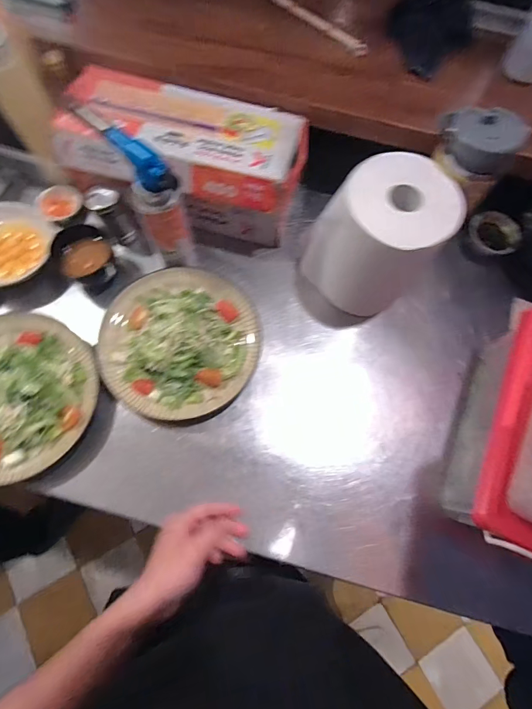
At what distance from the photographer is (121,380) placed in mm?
546

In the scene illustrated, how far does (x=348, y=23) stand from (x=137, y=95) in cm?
34.9

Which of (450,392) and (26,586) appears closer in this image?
(450,392)

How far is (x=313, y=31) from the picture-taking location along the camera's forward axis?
1.890ft

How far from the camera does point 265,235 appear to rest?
0.619m

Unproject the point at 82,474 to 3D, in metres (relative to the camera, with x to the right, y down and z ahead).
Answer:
(-0.260, 0.171, 0.524)

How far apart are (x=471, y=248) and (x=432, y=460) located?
0.388 meters

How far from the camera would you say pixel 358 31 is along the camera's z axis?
22.50 inches

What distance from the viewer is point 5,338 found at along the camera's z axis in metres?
0.553

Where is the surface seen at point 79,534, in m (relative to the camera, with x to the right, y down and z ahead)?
(-0.603, 0.582, 1.196)

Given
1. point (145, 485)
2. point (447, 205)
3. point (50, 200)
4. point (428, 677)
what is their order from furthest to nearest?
1. point (428, 677)
2. point (50, 200)
3. point (145, 485)
4. point (447, 205)

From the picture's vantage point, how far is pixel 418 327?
2.044 ft

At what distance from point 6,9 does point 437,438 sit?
0.874 meters

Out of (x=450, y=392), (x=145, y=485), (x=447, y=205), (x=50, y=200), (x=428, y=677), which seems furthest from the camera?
(x=428, y=677)

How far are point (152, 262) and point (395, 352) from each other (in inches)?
17.46

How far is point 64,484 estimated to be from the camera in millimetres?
515

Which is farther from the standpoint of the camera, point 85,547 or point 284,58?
point 85,547

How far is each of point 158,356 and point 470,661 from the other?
1285 mm

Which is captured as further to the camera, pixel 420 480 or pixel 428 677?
pixel 428 677

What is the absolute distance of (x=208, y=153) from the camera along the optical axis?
0.527 meters

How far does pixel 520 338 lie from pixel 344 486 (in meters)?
0.314

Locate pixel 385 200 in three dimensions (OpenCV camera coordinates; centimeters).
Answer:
(14.9, -19.2, 46.0)

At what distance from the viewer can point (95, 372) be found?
542mm
